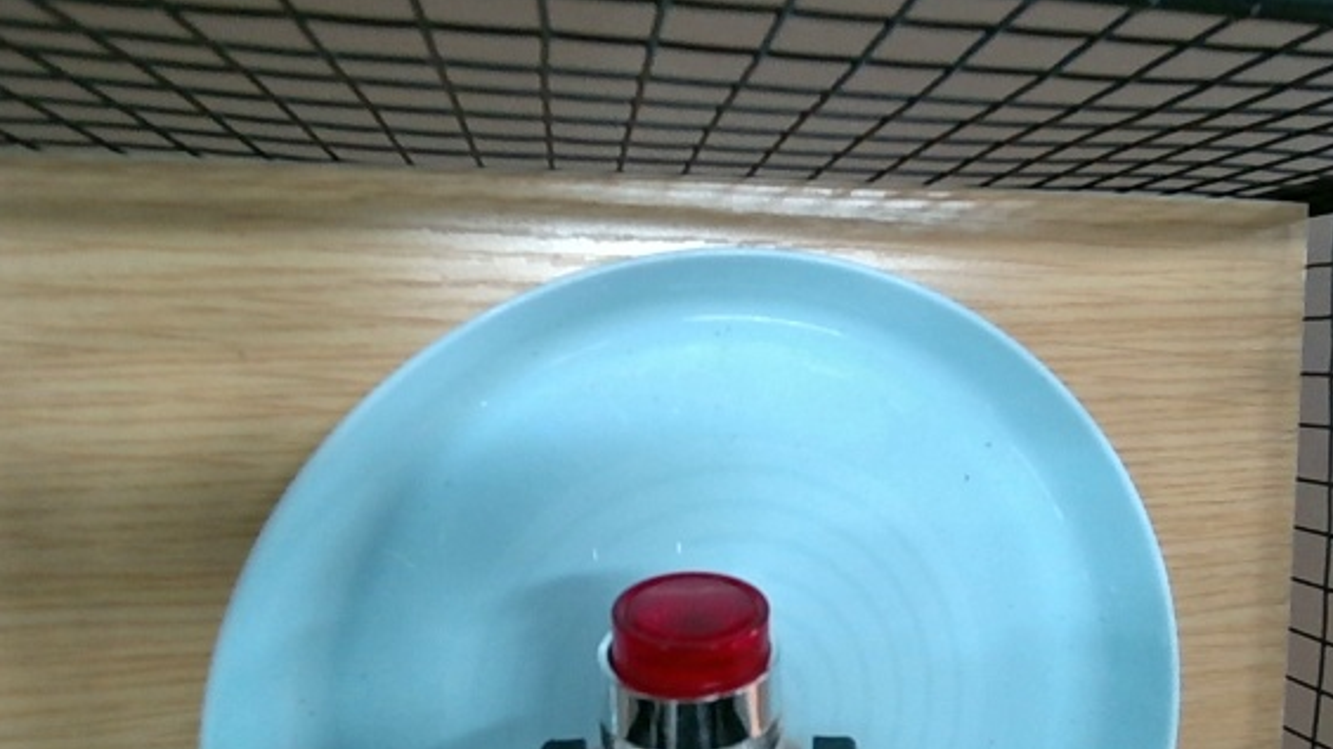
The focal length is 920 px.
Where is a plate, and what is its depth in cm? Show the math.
Position in the image: (802, 424)
Edges: (240, 581), (1161, 564)
Size in pixels = √((1161 - 240)² + (581 - 564)²) = 921 px
True size ≈ 17.1 cm
Distance = focal length × true size / size in pixels = 920 × 17.1 / 921 = 17.1 cm
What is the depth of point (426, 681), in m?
0.17
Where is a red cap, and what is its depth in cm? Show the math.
Position in the image: (691, 636)
Edges: (613, 635), (769, 635)
Size in pixels = 769 - 613 = 156 px
True size ≈ 2.2 cm
Distance = focal length × true size / size in pixels = 920 × 2.2 / 156 = 13.0 cm
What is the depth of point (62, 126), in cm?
14.9
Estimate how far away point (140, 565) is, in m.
0.17
